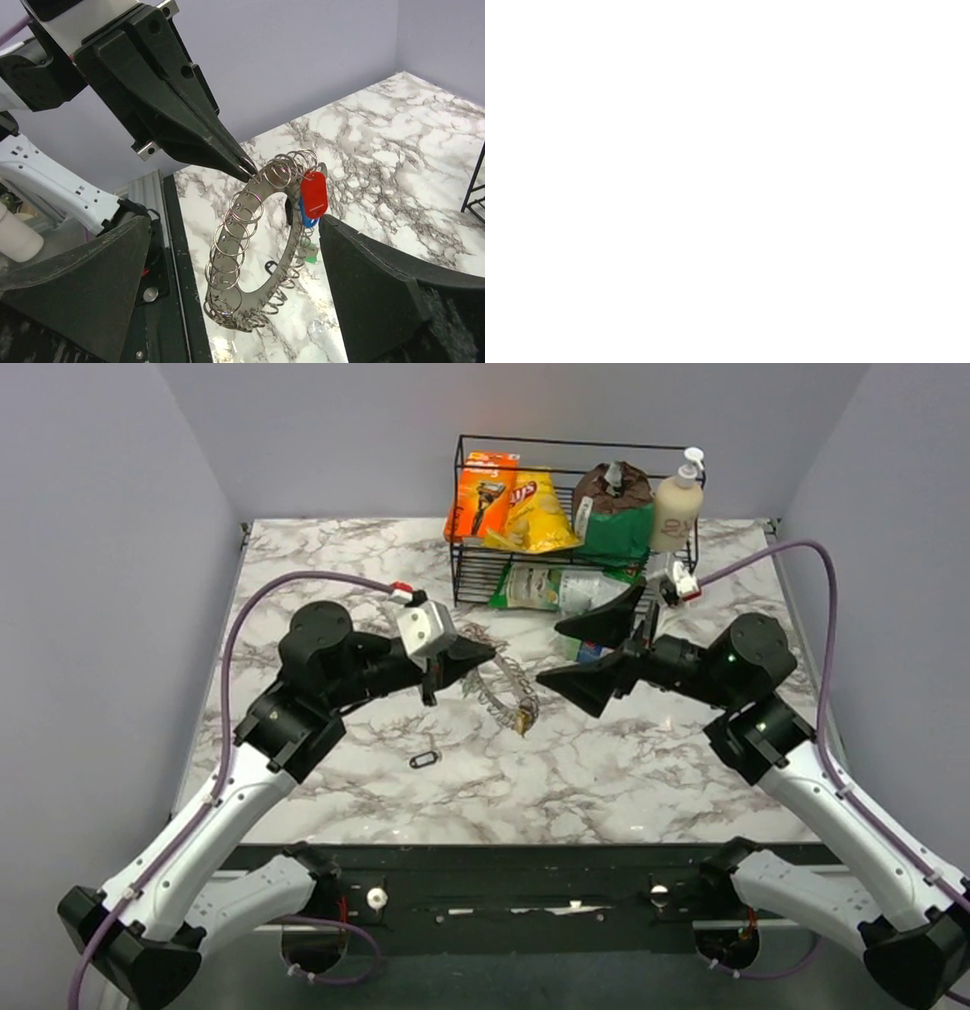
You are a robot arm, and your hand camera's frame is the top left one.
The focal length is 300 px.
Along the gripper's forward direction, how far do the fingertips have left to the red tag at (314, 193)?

about 44 millimeters

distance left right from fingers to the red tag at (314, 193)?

right 54 millimeters

